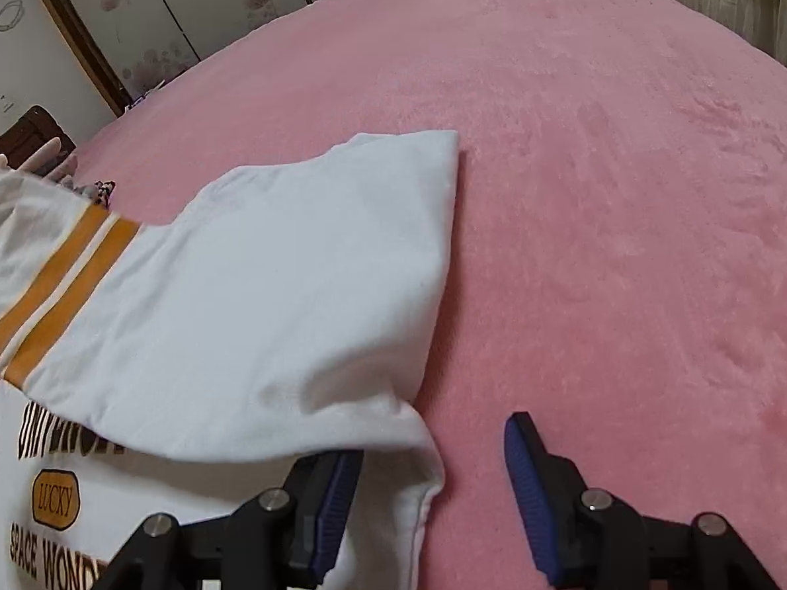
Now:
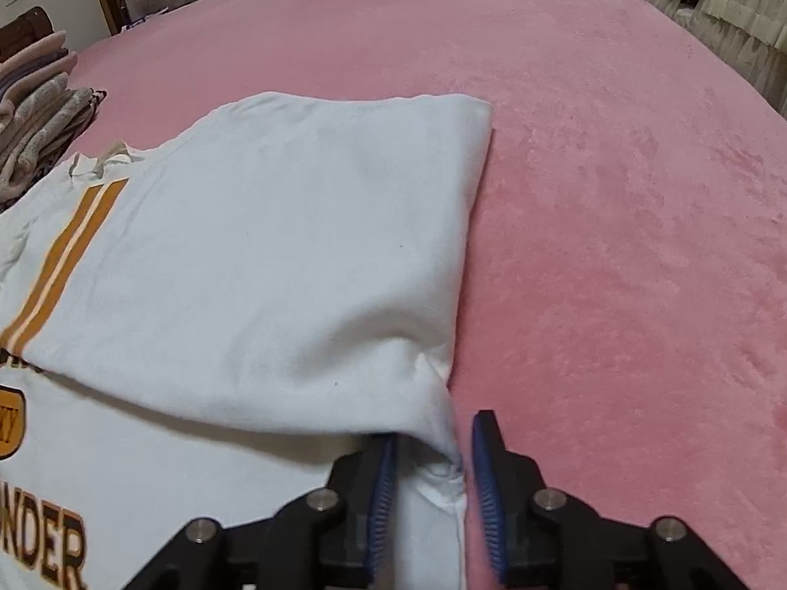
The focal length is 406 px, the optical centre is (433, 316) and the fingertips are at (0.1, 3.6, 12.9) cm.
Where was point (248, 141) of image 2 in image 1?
[228, 216]
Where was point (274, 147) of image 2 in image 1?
[250, 217]
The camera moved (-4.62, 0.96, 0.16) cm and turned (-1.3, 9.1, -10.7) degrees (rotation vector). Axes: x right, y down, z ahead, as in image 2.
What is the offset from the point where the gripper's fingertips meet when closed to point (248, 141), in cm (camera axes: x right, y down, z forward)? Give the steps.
In image 1: (228, 216)
Lens distortion: large, but it has little effect on this depth
With the camera's turn undone = (228, 216) rotated by (1.3, -9.1, 10.7) degrees = (164, 149)
Shift in x = 164 − 248 = -84 px
Pixels from centre = 164 − 433 = -269 px
Depth = (focal length × move right − pixels from centre × move ahead) / shift = (406 × (-4.62) − (-269) × 0.16) / (-84) = (-1875.72 − (-43.04)) / (-84) = -1832.68 / (-84) = 21.8 cm
Right of the camera ≈ -11.5 cm
Down from the camera ≈ -10.9 cm
From the fingertips = (right, down, depth) − fingertips = (-11.5, -10.9, 21.8) − (0.1, 3.6, 12.9) = (-11.6, -14.5, 8.9) cm
Is that point where the fingertips would close? no
